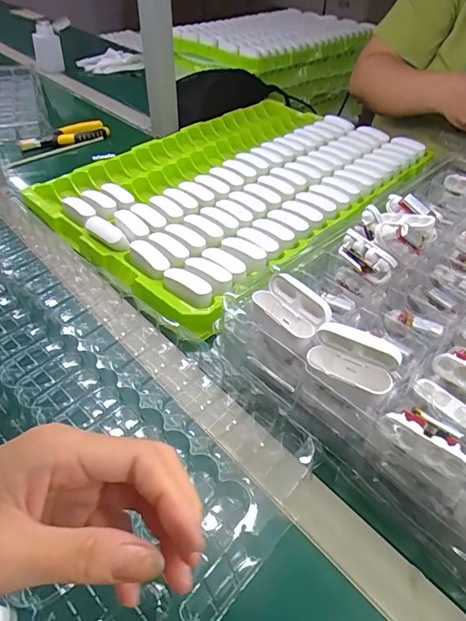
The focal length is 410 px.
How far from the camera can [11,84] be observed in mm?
992

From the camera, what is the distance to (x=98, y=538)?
17.0cm

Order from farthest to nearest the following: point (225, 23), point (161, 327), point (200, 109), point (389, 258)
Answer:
point (225, 23) > point (200, 109) > point (161, 327) > point (389, 258)

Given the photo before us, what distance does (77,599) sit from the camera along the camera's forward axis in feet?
0.898

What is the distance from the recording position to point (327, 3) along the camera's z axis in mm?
2221

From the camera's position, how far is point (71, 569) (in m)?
0.162

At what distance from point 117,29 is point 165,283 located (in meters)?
1.851

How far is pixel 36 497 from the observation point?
0.172m

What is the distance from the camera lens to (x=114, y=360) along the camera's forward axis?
1.361ft

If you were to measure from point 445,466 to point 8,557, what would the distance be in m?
0.268

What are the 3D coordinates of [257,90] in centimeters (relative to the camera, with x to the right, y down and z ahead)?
(5.7, -50.8, 95.4)

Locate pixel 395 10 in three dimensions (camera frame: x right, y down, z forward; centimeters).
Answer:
(29.6, -54.7, 75.4)

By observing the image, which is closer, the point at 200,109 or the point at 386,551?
the point at 386,551

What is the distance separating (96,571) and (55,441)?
0.178 feet

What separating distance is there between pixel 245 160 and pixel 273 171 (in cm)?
5.4

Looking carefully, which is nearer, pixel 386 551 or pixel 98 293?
pixel 386 551

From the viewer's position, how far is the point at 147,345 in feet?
1.404

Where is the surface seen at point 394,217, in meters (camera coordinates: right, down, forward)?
(0.174, -0.101, 0.448)

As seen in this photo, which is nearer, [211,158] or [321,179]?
[321,179]

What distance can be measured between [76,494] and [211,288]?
0.280m

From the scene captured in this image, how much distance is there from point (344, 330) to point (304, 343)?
0.033m

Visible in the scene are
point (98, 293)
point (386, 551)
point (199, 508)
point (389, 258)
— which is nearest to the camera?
point (199, 508)

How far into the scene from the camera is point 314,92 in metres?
1.155
